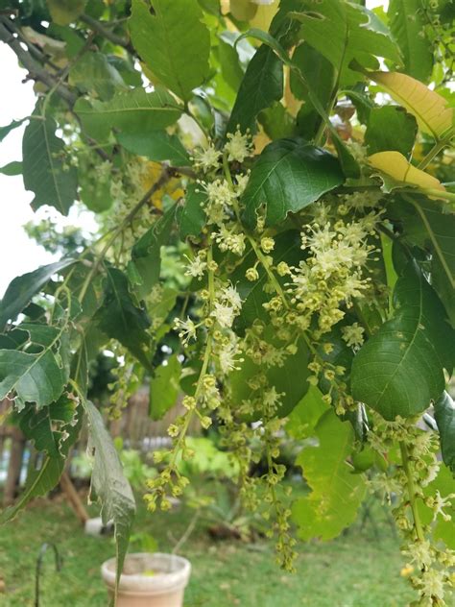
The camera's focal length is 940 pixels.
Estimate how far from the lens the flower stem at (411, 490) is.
around 57.8 cm
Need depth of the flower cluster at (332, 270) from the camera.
around 56.6 cm
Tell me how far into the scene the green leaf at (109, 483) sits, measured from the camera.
around 62.6 cm
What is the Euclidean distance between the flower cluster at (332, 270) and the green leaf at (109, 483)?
around 20.8 cm
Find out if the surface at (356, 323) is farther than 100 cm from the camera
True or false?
false
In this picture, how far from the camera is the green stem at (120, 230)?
around 78.6 cm
